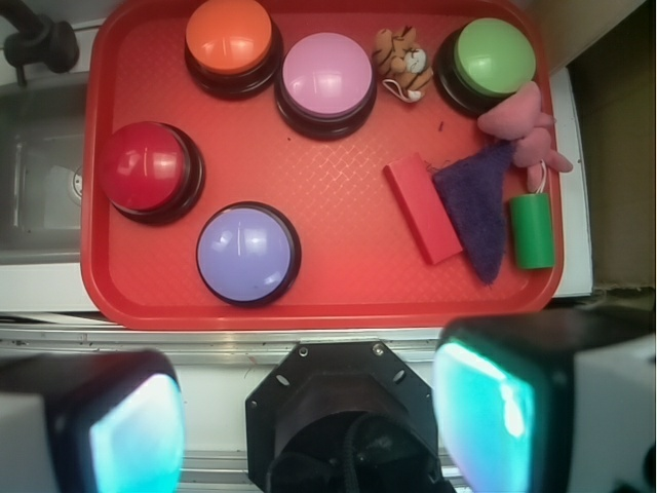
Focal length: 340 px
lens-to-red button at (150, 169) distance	0.255 meters
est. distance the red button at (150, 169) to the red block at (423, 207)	0.217 meters
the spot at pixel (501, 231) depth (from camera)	0.274 meters
